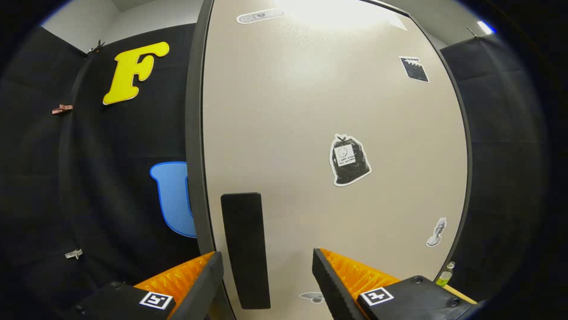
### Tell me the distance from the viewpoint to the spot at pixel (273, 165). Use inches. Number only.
7.0

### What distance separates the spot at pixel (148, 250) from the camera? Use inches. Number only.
19.2

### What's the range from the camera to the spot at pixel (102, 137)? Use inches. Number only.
19.3

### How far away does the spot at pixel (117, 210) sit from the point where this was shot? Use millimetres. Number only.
475

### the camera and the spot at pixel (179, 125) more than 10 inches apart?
yes

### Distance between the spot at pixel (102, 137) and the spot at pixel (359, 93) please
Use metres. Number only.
0.809

